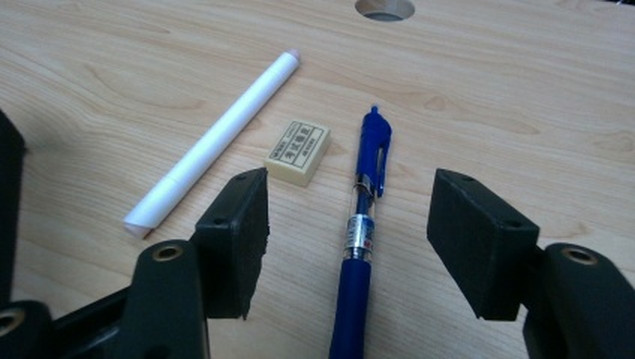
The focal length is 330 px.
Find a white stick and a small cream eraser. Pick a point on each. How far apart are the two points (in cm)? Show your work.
White stick: at (217, 142), depth ~ 16.6 cm
Small cream eraser: at (297, 154), depth ~ 15.6 cm
Gap in the image plane ~ 4.2 cm
Depth gap = 16.6 - 15.6 = 1.0 cm
Distance = sqrt(gap in the image plane**2 + depth gap**2) = sqrt(4.2**2 + 1.0**2) = 4.3 cm
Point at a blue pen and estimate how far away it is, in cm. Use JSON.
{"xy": [360, 231], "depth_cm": 13.4}
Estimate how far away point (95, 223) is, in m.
0.148
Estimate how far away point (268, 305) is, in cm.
12.6
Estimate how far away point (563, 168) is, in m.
0.167
